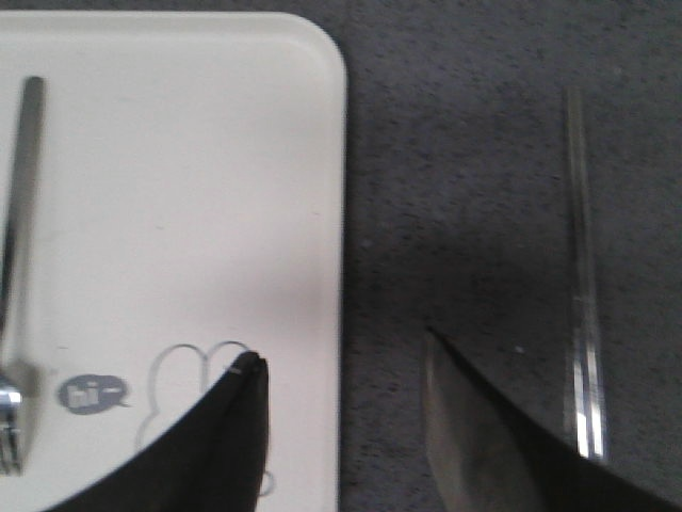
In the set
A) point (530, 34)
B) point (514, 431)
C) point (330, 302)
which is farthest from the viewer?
point (530, 34)

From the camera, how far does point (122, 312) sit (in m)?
0.247

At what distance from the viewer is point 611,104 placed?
0.271 m

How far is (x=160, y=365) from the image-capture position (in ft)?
0.807

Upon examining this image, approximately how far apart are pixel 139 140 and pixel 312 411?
0.154 meters

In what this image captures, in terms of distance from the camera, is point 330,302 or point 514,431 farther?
point 330,302

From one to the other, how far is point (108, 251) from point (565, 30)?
10.02 inches

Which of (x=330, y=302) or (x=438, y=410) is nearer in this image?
(x=438, y=410)

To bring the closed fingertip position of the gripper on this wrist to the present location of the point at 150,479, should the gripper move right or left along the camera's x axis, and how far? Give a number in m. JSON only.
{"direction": "left", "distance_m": 0.027}

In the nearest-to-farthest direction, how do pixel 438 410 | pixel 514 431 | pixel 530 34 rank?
pixel 514 431 → pixel 438 410 → pixel 530 34

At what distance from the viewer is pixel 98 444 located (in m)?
0.241

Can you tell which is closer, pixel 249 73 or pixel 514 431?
pixel 514 431

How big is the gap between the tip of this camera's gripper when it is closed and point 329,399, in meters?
0.131

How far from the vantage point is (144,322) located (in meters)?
0.247

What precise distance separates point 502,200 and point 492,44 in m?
0.081

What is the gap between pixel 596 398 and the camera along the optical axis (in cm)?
25.6

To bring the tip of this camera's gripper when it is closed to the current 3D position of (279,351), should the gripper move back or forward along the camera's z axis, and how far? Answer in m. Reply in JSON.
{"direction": "forward", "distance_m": 0.133}

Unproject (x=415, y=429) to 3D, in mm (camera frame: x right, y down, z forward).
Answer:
(37, 88, 251)

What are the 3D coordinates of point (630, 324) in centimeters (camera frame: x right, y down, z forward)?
(14.4, 4.0, 26.1)

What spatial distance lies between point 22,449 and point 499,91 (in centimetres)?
28.4

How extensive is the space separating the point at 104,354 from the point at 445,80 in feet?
0.697

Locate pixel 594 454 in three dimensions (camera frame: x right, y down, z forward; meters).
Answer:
(0.123, 0.101, 0.254)

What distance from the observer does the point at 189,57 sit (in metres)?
0.260

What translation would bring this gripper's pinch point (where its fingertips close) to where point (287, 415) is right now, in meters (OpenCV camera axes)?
(-0.027, 0.049, 0.131)

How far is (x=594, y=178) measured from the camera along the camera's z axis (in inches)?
10.51

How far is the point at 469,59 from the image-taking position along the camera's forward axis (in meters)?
0.270

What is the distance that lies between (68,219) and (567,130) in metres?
0.248
